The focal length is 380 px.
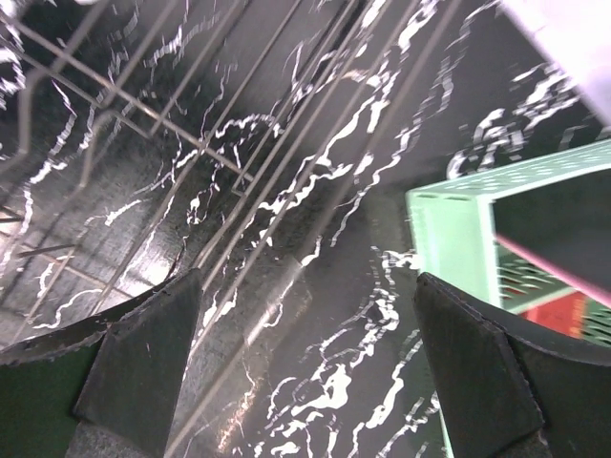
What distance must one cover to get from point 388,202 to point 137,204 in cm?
19.1

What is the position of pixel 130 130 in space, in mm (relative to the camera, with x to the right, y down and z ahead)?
(-120, -69, 249)

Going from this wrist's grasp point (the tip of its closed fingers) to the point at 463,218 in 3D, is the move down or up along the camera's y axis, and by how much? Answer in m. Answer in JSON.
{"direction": "up", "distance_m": 0.029}

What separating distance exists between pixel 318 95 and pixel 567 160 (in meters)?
0.203

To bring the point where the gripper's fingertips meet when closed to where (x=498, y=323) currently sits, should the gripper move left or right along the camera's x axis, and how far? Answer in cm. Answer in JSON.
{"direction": "right", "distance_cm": 4.8}

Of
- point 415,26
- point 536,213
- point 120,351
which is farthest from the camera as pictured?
point 415,26

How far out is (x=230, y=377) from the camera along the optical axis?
293mm

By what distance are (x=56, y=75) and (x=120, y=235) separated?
108 millimetres

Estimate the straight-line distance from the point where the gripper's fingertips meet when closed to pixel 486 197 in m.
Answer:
0.144

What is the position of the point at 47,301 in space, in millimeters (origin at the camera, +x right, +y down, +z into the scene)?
(-177, 46, 250)

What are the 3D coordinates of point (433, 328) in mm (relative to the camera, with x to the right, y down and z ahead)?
(42, 33, 127)

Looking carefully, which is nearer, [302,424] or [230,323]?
[230,323]

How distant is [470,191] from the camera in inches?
9.94

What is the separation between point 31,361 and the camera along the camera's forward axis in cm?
6.2

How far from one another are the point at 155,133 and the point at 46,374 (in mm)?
221

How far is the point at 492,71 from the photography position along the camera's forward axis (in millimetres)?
319

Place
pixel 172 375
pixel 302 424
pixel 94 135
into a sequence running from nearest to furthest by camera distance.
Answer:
1. pixel 172 375
2. pixel 94 135
3. pixel 302 424

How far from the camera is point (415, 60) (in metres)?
0.299

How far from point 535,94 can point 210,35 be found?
28.4cm

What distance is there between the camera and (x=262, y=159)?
276mm

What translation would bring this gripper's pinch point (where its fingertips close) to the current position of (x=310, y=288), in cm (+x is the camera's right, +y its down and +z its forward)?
(0.3, 2.5, 15.2)

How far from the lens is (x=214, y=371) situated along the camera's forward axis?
0.289 meters

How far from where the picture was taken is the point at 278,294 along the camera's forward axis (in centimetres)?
29.4

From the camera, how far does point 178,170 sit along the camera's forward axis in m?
0.261

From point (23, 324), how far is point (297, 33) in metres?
0.277

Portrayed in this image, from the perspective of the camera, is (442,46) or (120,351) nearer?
(120,351)

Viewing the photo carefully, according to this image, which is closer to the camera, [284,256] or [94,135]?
[94,135]
